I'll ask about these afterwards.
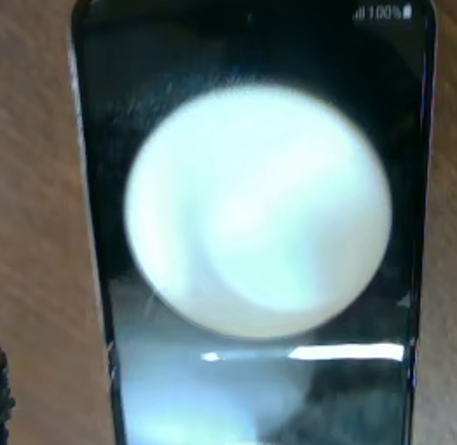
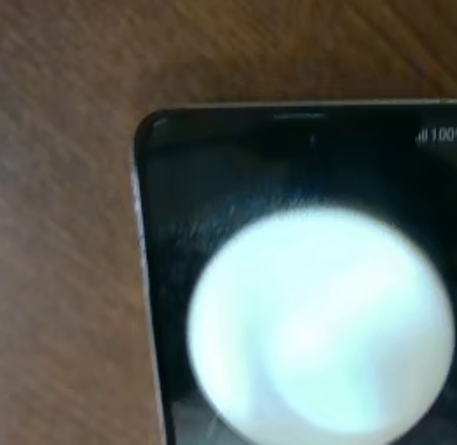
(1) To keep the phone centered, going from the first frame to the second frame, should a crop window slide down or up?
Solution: Down
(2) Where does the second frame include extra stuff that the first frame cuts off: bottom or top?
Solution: Top
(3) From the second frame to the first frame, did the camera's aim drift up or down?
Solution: Down
